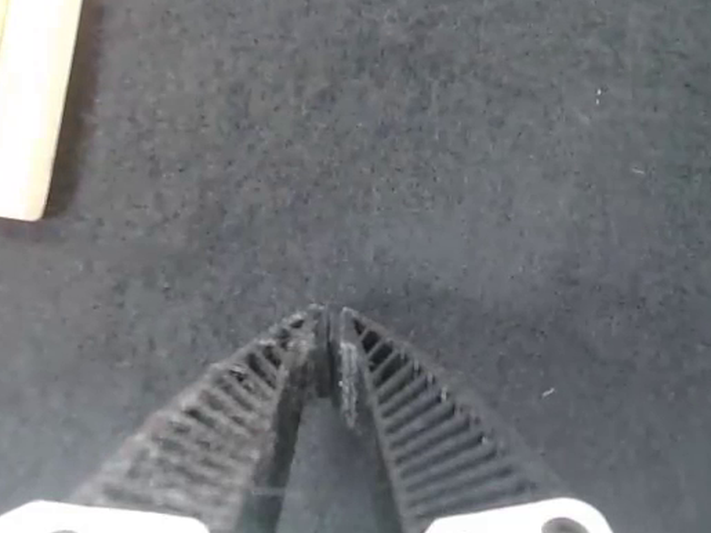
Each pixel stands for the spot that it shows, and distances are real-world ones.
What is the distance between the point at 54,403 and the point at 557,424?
0.360ft

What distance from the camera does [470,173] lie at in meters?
0.142

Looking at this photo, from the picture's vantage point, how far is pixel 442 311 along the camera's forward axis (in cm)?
14.1

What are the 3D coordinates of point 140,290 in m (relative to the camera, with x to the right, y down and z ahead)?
(-0.047, 0.005, 0.138)

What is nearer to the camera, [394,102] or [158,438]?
[158,438]

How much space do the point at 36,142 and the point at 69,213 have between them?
1.6 centimetres

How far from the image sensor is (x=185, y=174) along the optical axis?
139 millimetres

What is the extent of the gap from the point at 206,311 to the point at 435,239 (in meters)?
0.053

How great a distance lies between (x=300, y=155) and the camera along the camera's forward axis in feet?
0.459

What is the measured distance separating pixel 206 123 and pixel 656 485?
0.426ft

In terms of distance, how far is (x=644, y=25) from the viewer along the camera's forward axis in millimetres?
144

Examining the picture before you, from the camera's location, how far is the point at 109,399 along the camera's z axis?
5.43 inches

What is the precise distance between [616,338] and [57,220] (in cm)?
12.7

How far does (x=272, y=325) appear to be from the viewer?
138mm

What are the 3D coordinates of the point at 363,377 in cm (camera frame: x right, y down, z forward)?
(0.1, 1.9, 10.9)

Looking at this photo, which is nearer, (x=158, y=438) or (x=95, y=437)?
(x=158, y=438)

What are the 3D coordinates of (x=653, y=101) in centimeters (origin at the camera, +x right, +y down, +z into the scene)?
(6.9, -3.8, 14.4)

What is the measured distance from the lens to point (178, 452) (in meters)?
0.092

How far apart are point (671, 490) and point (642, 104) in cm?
8.8

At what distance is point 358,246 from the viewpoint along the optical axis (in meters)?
0.140
